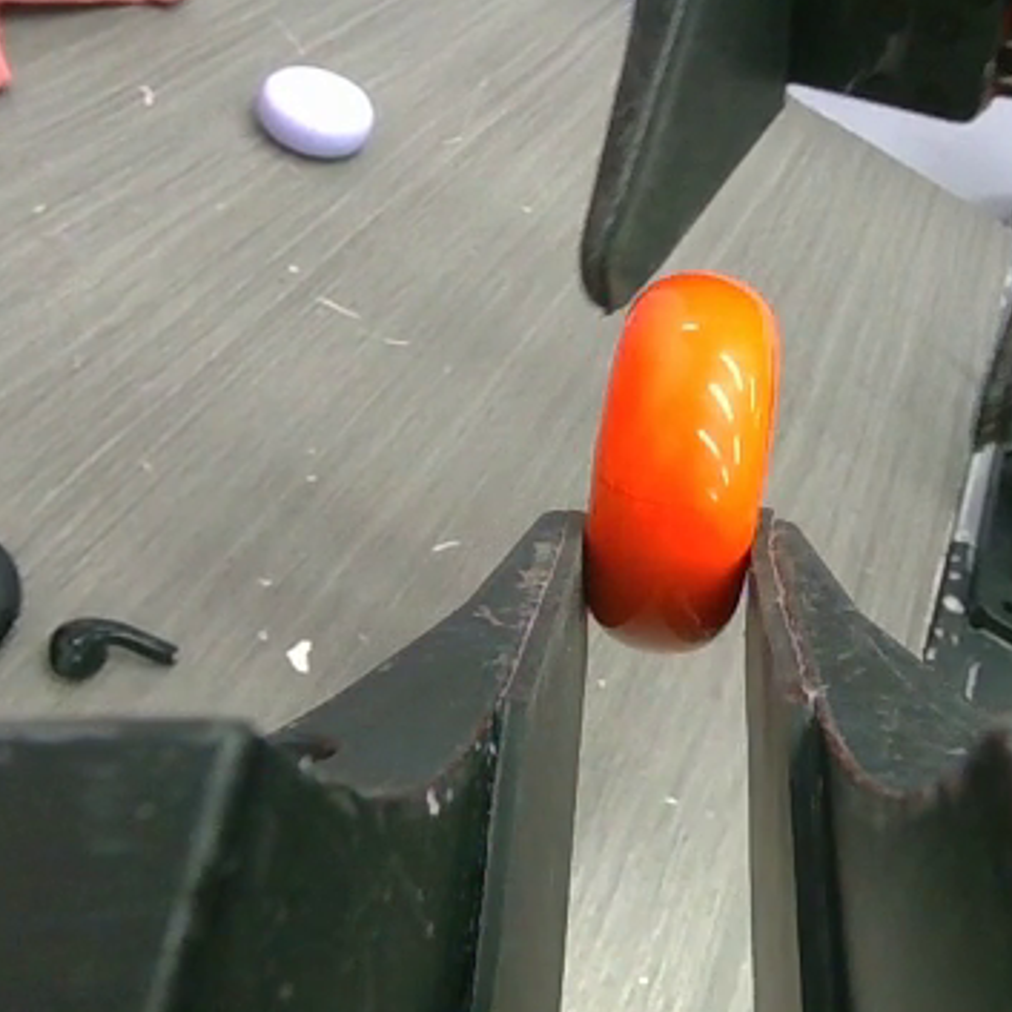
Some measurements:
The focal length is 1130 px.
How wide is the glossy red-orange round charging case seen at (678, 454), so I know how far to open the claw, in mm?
20 mm

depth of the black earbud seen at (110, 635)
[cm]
30.5 cm

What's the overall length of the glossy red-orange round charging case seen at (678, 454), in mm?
46 mm

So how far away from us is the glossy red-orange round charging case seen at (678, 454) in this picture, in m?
0.124 m

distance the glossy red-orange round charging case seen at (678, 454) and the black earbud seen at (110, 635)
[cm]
24.4 cm

